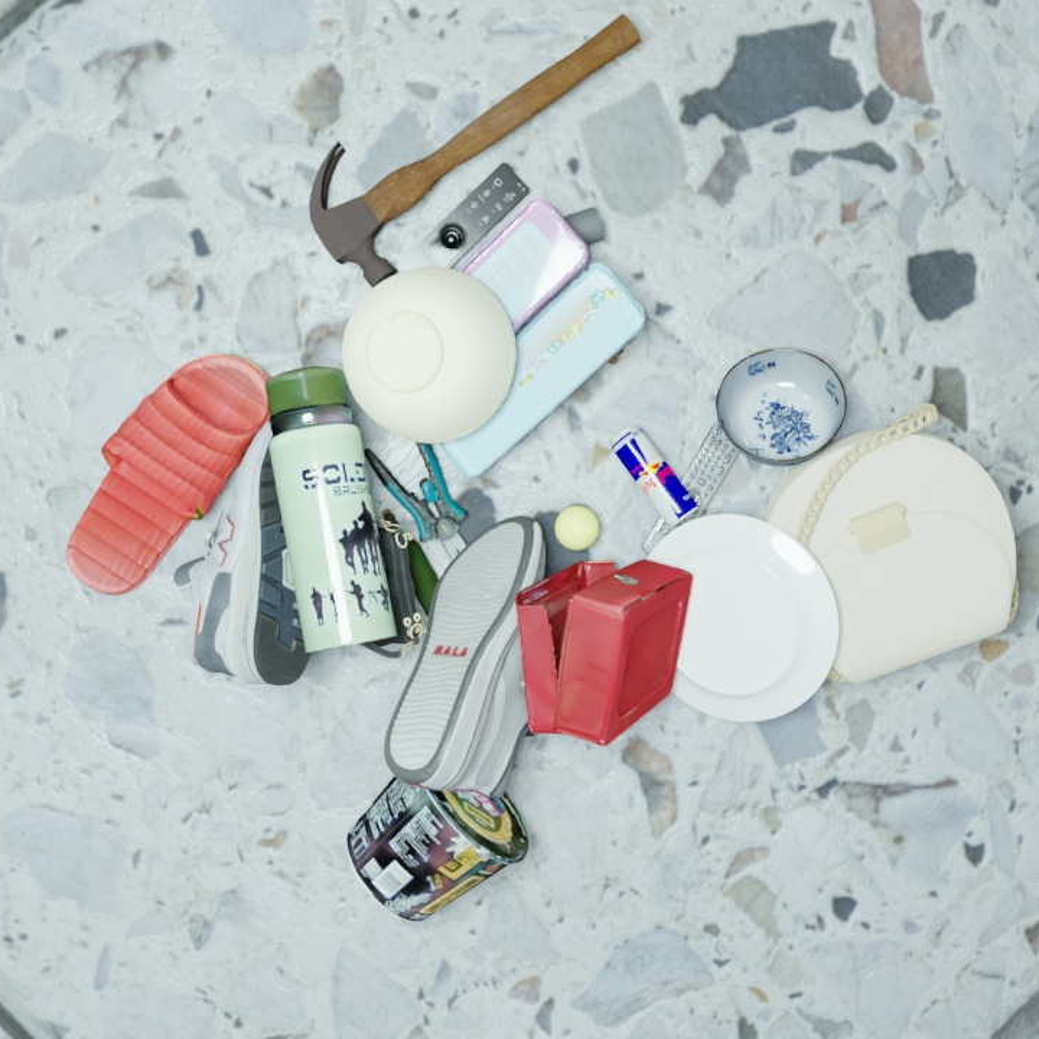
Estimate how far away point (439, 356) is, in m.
1.062
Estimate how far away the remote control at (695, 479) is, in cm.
119.5
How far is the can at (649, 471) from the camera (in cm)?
117.4
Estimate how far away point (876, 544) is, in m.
1.123
